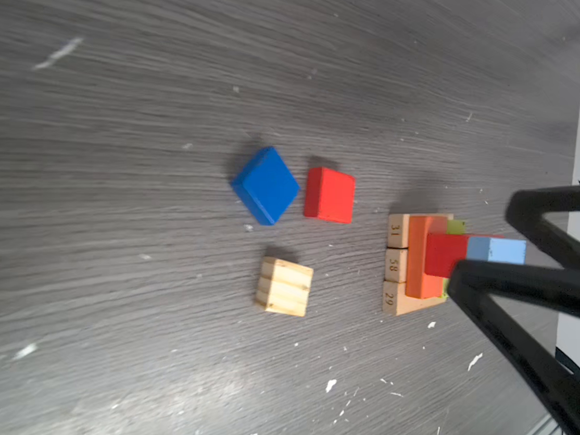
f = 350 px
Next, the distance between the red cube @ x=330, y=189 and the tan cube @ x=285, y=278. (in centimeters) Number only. 6.0
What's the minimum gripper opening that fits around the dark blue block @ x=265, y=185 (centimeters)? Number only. 3.2
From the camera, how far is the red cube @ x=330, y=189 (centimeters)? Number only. 21.9
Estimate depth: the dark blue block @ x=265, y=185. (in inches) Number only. 7.5
